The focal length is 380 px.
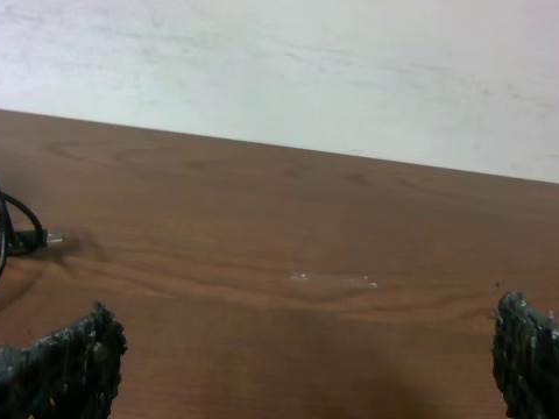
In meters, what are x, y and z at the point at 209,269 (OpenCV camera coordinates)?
(-0.064, 0.055, 0.353)

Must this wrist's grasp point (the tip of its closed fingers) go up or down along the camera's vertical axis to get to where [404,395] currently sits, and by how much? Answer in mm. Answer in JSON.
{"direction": "down", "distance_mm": 97}

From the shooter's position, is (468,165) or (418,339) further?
(468,165)

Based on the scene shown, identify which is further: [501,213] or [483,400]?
[501,213]

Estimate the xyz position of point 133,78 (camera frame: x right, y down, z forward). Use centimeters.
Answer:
(-21.6, -19.5, 57.0)

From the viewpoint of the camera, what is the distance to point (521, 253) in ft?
1.40

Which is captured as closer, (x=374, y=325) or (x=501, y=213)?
(x=374, y=325)

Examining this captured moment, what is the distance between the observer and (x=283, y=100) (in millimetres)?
574

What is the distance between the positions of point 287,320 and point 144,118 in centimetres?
43.2

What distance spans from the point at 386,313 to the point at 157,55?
0.47 metres

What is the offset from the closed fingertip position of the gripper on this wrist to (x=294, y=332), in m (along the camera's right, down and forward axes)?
(0.007, 0.063, 0.205)

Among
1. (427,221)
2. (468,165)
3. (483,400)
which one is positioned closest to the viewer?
(483,400)

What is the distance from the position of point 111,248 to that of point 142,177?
0.14 metres

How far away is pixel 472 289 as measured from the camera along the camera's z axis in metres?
0.36

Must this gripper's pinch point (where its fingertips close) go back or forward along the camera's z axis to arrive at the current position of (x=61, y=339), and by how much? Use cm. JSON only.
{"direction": "back", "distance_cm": 1.8}

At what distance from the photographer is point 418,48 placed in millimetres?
525

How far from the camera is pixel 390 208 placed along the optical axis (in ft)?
1.57

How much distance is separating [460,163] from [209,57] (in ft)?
1.41

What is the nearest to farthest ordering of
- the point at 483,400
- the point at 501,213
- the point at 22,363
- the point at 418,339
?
the point at 22,363 → the point at 483,400 → the point at 418,339 → the point at 501,213

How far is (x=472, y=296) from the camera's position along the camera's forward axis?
1.163 feet

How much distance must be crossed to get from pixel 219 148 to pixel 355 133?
0.702ft

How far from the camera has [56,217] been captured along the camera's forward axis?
401 mm

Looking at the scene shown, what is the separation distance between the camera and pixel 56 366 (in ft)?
0.24

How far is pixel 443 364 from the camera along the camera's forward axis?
0.28 m

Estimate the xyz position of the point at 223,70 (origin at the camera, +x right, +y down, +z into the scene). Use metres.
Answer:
(-0.082, -0.204, 0.557)

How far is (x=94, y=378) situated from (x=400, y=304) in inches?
11.76

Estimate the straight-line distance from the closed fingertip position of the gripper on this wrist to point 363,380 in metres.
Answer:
0.20
